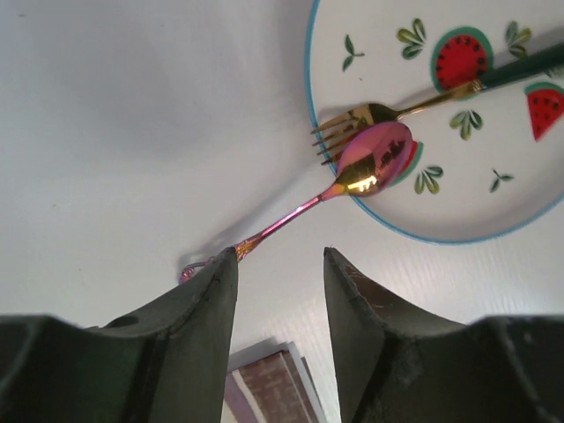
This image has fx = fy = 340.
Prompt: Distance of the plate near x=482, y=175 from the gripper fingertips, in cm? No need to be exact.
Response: The fingertips are 16 centimeters from the plate near x=482, y=175.

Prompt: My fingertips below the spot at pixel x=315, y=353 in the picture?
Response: No.

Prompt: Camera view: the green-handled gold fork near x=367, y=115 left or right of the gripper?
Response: For the green-handled gold fork near x=367, y=115, it's right.

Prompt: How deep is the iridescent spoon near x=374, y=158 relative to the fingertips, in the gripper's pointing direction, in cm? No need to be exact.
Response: Around 7 centimeters to go.

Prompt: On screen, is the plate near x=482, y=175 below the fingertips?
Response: No.

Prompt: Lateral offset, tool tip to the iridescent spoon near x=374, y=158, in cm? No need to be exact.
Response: I'd say 5 centimeters to the right.

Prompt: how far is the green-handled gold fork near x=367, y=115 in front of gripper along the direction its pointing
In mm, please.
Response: 89 millimeters.

